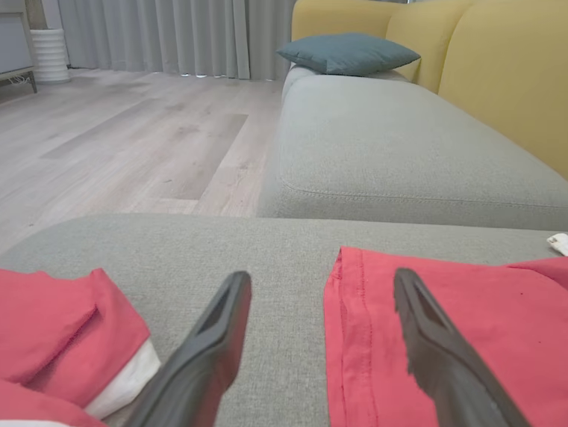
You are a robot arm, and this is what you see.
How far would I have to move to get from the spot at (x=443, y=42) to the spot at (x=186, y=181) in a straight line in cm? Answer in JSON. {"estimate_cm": 115.8}
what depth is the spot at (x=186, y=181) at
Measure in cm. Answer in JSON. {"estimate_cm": 141.4}
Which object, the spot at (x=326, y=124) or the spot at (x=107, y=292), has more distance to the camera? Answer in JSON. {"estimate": "spot at (x=326, y=124)"}
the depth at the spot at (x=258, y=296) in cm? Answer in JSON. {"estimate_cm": 27.0}
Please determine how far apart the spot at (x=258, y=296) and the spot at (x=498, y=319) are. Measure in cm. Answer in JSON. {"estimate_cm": 16.8}
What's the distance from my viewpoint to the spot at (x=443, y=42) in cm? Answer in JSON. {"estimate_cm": 146.9}
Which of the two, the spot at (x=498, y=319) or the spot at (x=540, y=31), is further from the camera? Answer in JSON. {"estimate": "spot at (x=540, y=31)"}
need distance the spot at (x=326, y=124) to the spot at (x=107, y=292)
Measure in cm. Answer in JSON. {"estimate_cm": 63.9}
